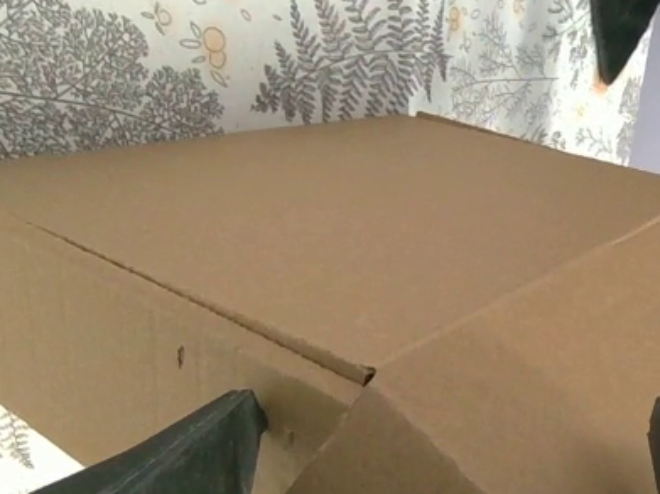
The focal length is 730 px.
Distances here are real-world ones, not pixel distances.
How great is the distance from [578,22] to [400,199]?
0.407 metres

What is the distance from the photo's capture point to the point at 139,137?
1.002 feet

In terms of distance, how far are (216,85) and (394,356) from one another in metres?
0.213

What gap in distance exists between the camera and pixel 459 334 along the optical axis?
0.507 ft

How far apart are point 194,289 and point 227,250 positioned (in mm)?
26

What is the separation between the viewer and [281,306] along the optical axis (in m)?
0.162

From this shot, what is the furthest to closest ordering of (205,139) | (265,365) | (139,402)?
1. (205,139)
2. (139,402)
3. (265,365)

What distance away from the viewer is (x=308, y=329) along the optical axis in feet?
0.498

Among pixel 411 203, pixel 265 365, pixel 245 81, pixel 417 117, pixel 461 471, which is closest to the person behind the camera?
pixel 461 471

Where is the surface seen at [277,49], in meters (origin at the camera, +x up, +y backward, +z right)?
(0.089, -0.349, -0.022)

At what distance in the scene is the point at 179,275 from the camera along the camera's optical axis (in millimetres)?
176

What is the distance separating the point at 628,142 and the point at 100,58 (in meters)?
0.590

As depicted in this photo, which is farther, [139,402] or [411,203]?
[411,203]

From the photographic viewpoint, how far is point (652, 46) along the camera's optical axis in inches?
30.26

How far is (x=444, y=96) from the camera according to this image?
1.503 feet

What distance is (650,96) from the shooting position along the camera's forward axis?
77.9 cm

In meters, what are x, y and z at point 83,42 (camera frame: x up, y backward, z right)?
(0.071, -0.282, -0.084)

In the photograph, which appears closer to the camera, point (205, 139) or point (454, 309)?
point (454, 309)

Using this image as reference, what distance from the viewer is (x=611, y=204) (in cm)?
26.0

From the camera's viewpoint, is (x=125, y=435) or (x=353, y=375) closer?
(x=353, y=375)

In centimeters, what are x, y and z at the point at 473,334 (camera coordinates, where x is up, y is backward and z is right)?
(-1.9, -15.7, 3.2)

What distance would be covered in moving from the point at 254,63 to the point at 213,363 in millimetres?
209
